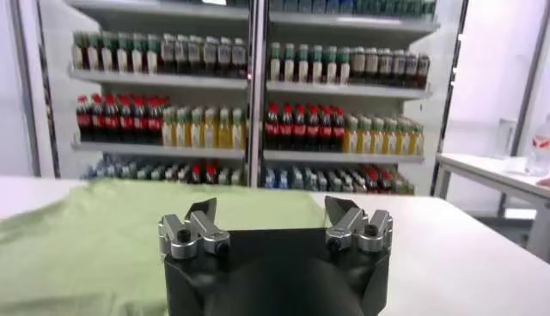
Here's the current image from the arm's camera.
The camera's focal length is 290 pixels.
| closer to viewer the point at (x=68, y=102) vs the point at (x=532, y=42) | the point at (x=68, y=102) |
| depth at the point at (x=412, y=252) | 39 centimeters |
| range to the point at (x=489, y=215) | 240 centimeters |
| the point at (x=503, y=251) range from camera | 41 centimeters |
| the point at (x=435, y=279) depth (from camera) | 34 centimeters |
